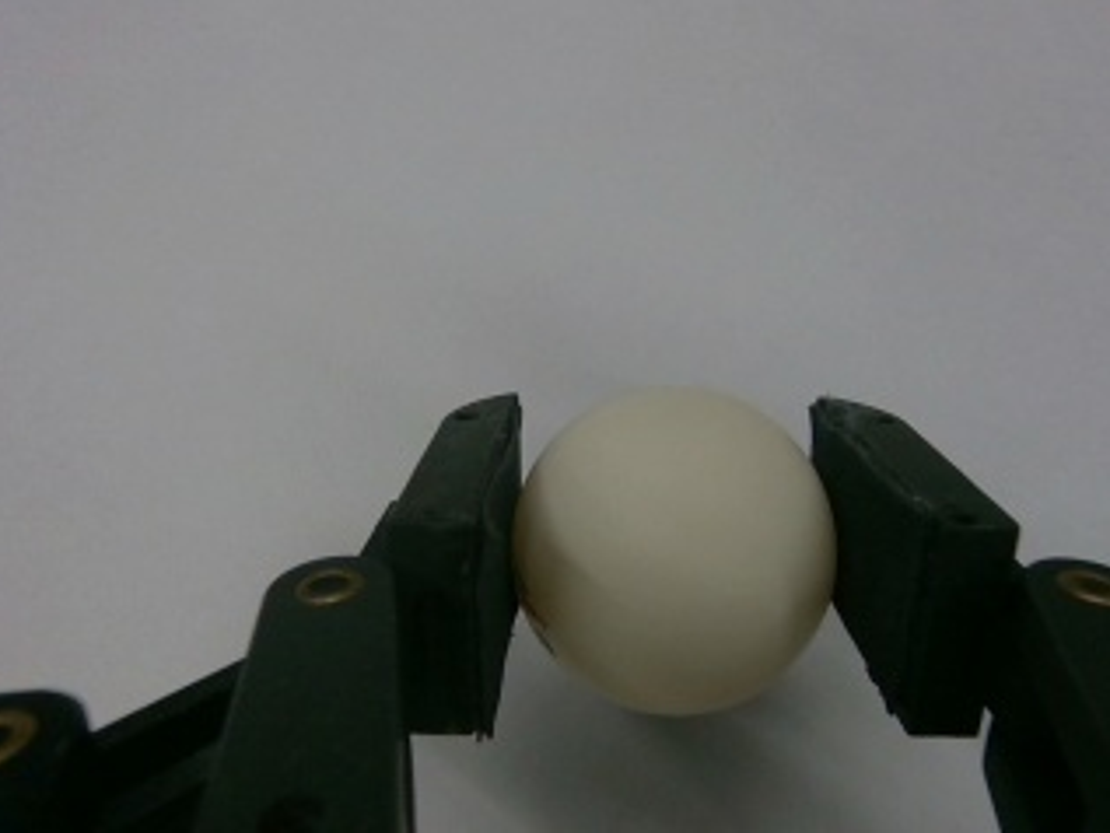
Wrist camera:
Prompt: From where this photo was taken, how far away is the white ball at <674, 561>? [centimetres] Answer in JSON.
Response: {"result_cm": 7}

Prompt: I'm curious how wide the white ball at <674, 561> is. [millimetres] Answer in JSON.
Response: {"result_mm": 33}

